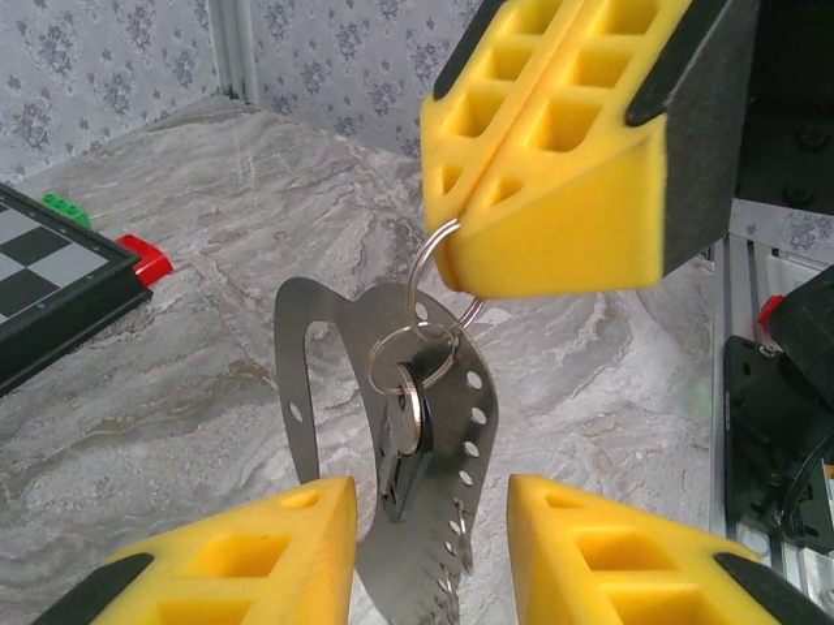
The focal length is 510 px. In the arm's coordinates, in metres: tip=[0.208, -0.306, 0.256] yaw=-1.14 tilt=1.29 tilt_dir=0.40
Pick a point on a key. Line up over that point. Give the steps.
Key: at (404, 449)
Spot straight below the gripper: below the picture
Offset right in the picture: about -0.005 m
Offset up in the picture: about 0.016 m
Picture right, in the arm's axes = (cos(yaw), sin(yaw)) = (cos(-1.14), sin(-1.14)) = (0.418, -0.909)
Picture up, in the arm's axes = (-sin(yaw), cos(yaw)) = (0.909, 0.418)
Move = offset right * picture right + offset up * picture up = -0.005 * (0.418, -0.909) + 0.016 * (0.909, 0.418) = (0.012, 0.011) m
Goal = tip + move = (0.208, -0.306) + (0.012, 0.011) = (0.220, -0.295) m
Distance to move = sqrt(0.012^2 + 0.011^2) = 0.016 m
Lined up before the move (within 0.02 m)? 0.016 < 0.02, so yes
